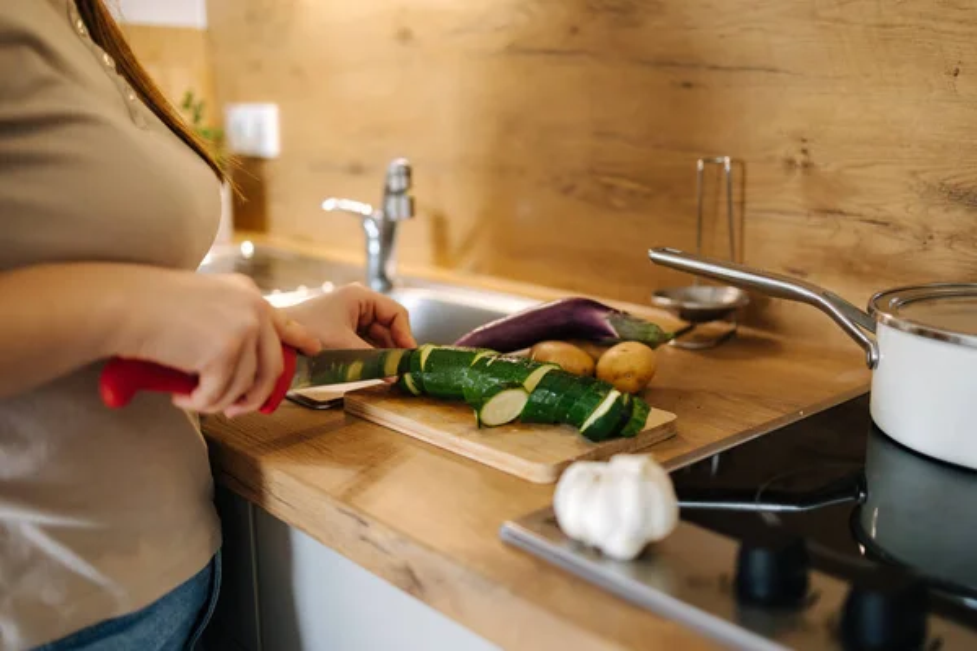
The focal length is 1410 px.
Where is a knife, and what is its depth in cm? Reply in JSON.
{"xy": [292, 375], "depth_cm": 109.6}
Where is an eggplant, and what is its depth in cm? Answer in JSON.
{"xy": [564, 326], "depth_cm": 148.1}
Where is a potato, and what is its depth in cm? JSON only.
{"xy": [627, 367], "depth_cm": 130.5}
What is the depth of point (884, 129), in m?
1.436
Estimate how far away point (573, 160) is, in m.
1.757
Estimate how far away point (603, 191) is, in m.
1.725
